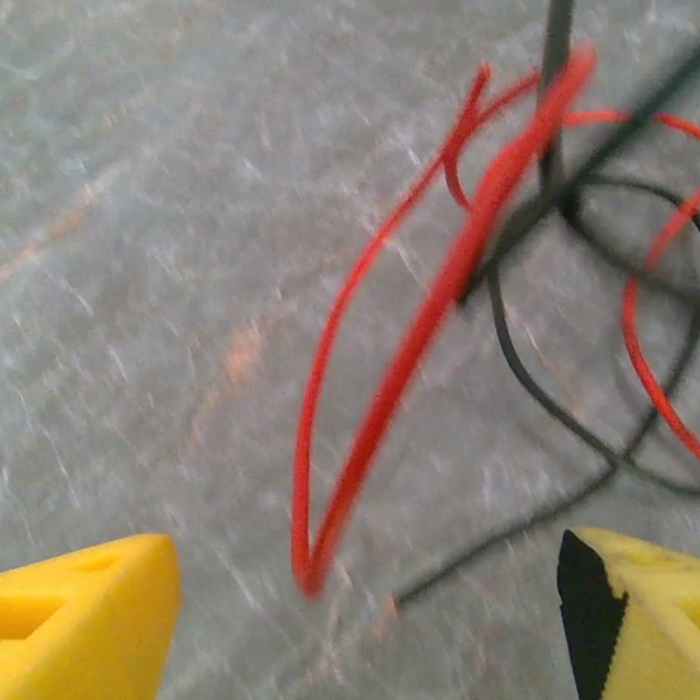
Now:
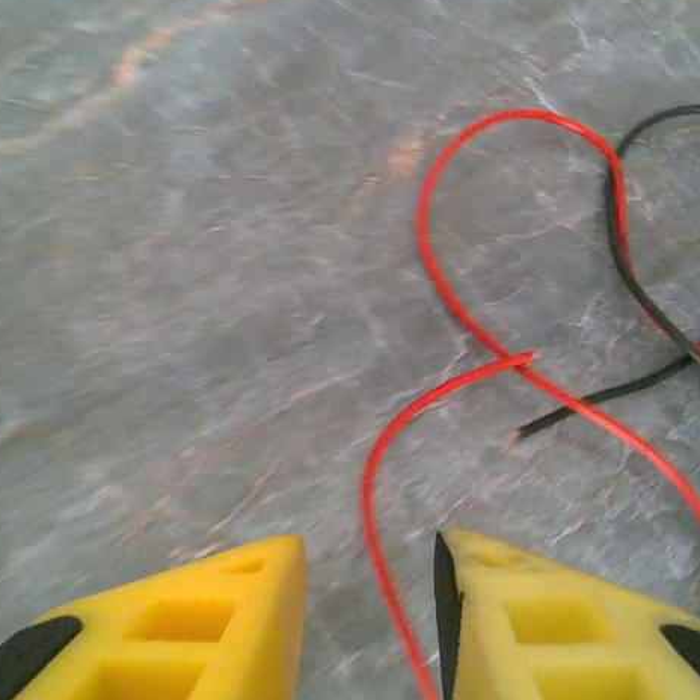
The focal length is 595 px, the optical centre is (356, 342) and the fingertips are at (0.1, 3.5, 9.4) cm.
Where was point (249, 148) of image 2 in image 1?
[77, 395]
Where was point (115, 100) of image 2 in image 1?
out of view
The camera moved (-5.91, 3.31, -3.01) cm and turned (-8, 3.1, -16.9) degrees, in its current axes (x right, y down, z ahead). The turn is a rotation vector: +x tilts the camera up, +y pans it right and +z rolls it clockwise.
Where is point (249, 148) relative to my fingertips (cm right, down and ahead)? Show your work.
Same point in image 1: (77, 395)
Lens distortion: small
With the camera's turn undone = (77, 395) rotated by (8, -3.1, 16.9) degrees = (44, 222)
Shift in x = 44 - 249 = -205 px
Pixels from centre = 44 - 356 = -312 px
Depth = (focal length · move right - pixels from centre · move ahead) / shift = (595 · (-5.91) - (-312) · (-3.01)) / (-205) = (-3516.45 - 939.12) / (-205) = -4455.57 / (-205) = 21.7 cm
Right of the camera = (x - centre x) · depth / focal length = (249 - 356) · 21.7 / 595 = -3.9 cm
Down from the camera = (y - centre y) · depth / focal length = (148 - 342) · 21.7 / 595 = -7.1 cm
From the fingertips = (right, down, depth) - fingertips = (-3.9, -7.1, 21.7) - (0.1, 3.5, 9.4) = (-4.0, -10.6, 12.3) cm
Between the fingers? no
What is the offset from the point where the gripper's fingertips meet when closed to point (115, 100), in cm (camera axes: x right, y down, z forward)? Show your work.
Same point in image 1: out of view, so can't triangulate
Estimated depth ≈ 22.2 cm
Right of the camera = (x - centre x) · depth / focal length = (115 - 356) · 22.2 / 595 = -9.0 cm
Down from the camera = (y - centre y) · depth / focal length = (100 - 342) · 22.2 / 595 = -9.0 cm
From the fingertips = (right, down, depth) - fingertips = (-9.0, -9.0, 22.2) - (0.1, 3.5, 9.4) = (-9.1, -12.5, 12.8) cm
Between the fingers? no
